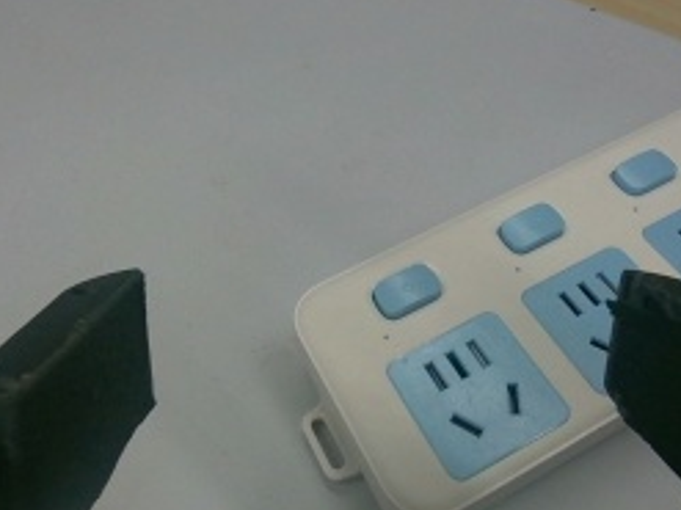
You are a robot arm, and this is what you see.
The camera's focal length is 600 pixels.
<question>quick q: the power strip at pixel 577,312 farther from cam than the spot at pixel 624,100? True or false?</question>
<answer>false</answer>
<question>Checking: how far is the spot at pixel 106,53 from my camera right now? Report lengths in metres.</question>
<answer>0.283 metres</answer>
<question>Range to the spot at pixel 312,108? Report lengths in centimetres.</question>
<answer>25.2 centimetres</answer>
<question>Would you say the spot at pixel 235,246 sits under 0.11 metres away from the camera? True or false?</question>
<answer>false</answer>
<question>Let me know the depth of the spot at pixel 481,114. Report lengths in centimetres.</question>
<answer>24.3 centimetres</answer>
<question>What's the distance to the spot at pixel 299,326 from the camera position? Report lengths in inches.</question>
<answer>6.4 inches</answer>
